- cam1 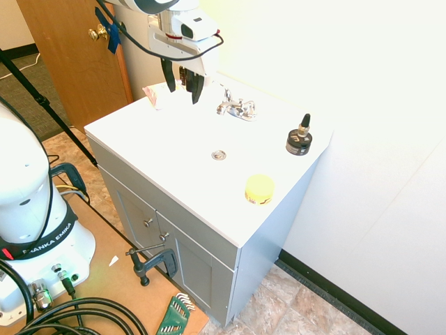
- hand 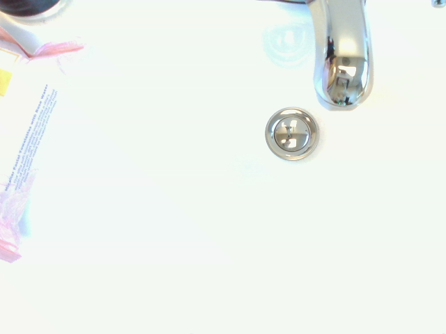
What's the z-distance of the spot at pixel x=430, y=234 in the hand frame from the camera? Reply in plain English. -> The distance between the lens and the spot at pixel x=430, y=234 in the hand frame is 43.7 cm.
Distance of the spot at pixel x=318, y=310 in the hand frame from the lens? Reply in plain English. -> Measured from the camera, the spot at pixel x=318, y=310 in the hand frame is 43.6 cm away.
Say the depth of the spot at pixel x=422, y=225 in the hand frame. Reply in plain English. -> Seen from the camera, the spot at pixel x=422, y=225 in the hand frame lies at a depth of 43.8 cm.
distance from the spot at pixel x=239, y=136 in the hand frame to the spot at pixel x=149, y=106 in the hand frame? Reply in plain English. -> Straight-line distance, the spot at pixel x=239, y=136 in the hand frame to the spot at pixel x=149, y=106 in the hand frame: 10.3 cm.
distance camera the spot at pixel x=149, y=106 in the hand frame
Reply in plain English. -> The distance between the lens and the spot at pixel x=149, y=106 in the hand frame is 45.8 cm.
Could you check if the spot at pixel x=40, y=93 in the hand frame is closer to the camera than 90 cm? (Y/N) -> Y
